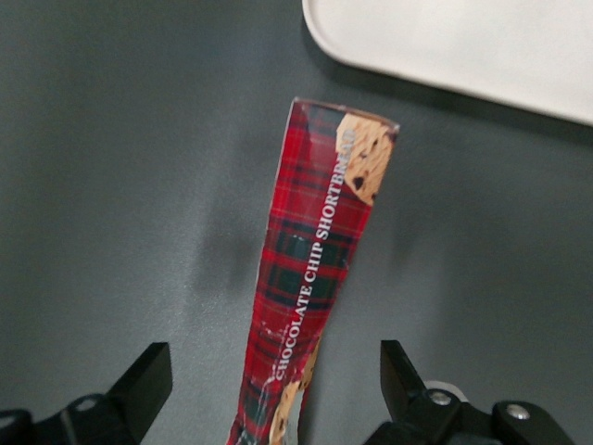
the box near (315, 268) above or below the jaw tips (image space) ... above
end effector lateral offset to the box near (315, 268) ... 1.8 cm right
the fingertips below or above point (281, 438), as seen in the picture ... above
